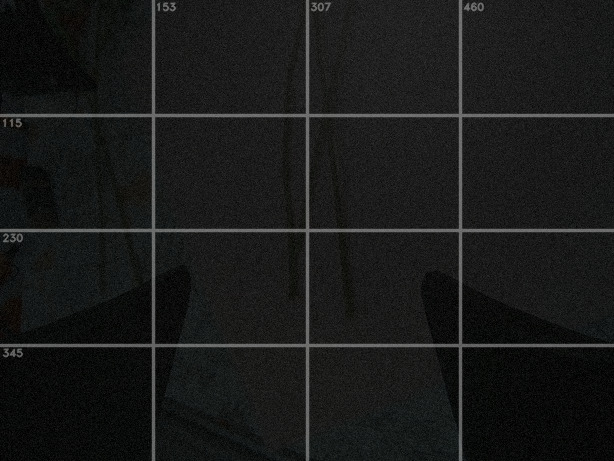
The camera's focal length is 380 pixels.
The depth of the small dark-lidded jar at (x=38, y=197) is 60.7 cm.
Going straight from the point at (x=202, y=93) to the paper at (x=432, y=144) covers 27.5 cm.
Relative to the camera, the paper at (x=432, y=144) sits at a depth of 28.7 cm.
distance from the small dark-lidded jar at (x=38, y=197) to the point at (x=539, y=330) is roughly 72.1 cm
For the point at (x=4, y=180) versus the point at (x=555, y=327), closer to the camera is the point at (x=555, y=327).
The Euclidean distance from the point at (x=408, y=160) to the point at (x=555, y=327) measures 22.3 cm.
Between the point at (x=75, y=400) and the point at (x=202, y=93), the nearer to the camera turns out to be the point at (x=75, y=400).
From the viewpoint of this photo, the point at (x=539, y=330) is 8.5 cm away.
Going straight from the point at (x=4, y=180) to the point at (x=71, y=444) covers 85.3 cm.
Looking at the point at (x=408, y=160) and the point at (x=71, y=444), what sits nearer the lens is the point at (x=71, y=444).
